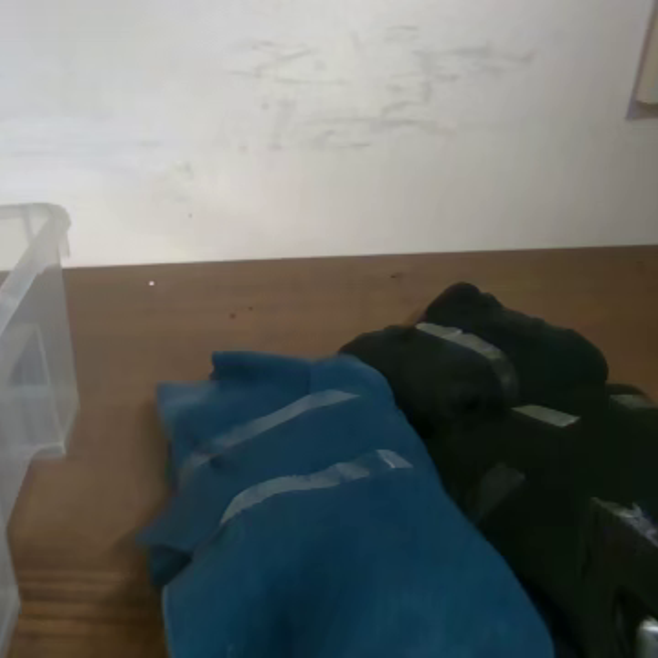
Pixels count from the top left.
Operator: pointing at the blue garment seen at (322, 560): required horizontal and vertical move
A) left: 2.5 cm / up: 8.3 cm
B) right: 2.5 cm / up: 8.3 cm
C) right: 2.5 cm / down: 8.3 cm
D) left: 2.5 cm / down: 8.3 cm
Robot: C
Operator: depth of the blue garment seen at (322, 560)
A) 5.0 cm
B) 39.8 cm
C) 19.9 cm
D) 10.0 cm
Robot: C
